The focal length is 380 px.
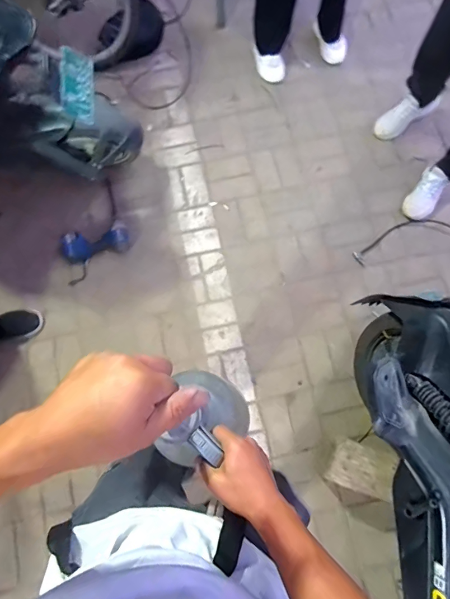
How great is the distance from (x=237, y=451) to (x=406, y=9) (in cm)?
206.8

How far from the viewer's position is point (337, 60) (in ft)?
5.388

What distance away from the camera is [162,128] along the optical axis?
162.0 cm

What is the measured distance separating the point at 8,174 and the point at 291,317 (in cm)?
116.1

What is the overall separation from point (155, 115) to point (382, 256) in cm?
109.8

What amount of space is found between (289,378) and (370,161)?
3.033ft

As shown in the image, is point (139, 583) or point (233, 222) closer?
point (139, 583)

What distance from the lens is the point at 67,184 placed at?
4.755ft

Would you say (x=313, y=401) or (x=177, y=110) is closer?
(x=313, y=401)

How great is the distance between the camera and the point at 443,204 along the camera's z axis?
1538mm

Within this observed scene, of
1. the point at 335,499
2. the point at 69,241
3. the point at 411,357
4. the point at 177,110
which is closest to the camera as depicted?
the point at 411,357

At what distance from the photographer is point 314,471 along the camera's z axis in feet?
4.238

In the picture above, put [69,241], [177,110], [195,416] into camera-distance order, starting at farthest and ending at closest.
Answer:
[177,110] > [69,241] > [195,416]

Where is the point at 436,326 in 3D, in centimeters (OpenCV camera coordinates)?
(54.7, 7.0, 98.9)

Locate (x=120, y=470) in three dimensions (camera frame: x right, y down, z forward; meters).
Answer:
(-0.189, 0.311, 0.692)

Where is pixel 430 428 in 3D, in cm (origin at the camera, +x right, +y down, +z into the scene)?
(51.8, 32.7, 96.5)

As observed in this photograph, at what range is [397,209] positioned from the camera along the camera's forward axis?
1513 mm

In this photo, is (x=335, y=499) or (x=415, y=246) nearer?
(x=335, y=499)

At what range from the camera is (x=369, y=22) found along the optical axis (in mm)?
1663

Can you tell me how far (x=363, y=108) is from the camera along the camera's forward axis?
5.173ft

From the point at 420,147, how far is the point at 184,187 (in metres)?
0.978

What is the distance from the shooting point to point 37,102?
1.115 m

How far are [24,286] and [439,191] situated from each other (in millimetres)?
1685
